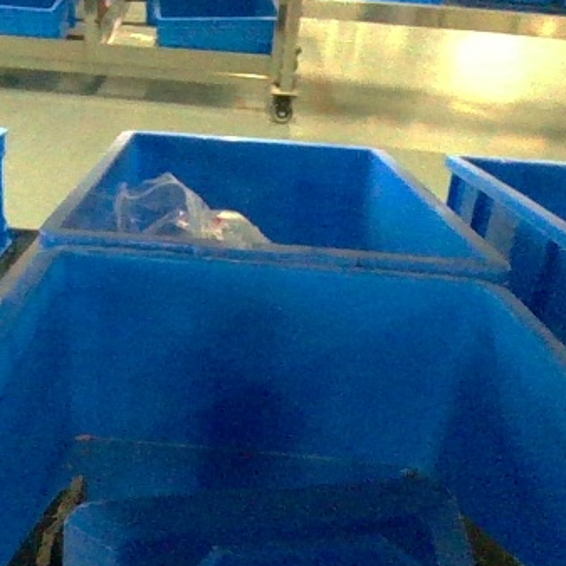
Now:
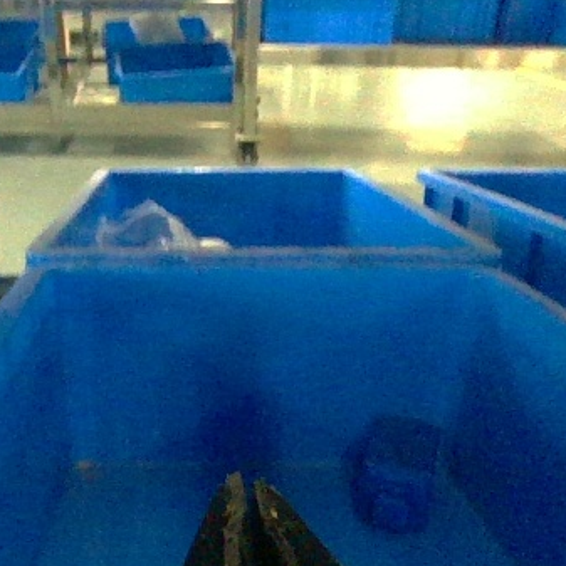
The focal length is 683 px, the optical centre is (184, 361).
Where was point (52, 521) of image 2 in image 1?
[48, 494]
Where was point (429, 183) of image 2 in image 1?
[456, 171]
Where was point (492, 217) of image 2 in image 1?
[513, 217]
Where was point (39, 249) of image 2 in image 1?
[53, 229]
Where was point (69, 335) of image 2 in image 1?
[76, 316]
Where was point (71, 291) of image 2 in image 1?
[81, 274]
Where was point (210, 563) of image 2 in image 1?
on the gripper
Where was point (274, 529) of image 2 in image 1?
on the gripper
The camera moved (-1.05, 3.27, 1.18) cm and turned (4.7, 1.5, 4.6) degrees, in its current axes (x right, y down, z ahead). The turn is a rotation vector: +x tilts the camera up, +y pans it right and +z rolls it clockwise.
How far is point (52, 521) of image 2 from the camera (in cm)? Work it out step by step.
In image 1: (48, 494)
Lens distortion: small
Without the rotation = (48, 494) rotated by (-4.7, -1.5, -4.6) degrees = (40, 566)
Shift in y = 566 - 521 = 45 px
Pixels from centre = 566 - 361 = 205 px
Depth = (focal length · move down - pixels from centre · move ahead) / shift = (683 · 3.27 - 205 · 1.18) / 45 = (2233.41 - 241.9) / 45 = 1991.51 / 45 = 44.3 cm
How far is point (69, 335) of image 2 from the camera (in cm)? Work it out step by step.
In image 1: (76, 316)
Lens distortion: small
Without the rotation = (76, 316) rotated by (-4.7, -1.5, -4.6) degrees = (57, 382)
Shift in y = 382 - 335 = 47 px
Pixels from centre = 382 - 361 = 21 px
Depth = (focal length · move down - pixels from centre · move ahead) / shift = (683 · 3.27 - 21 · 1.18) / 47 = (2233.41 - 24.78) / 47 = 2208.63 / 47 = 47.0 cm
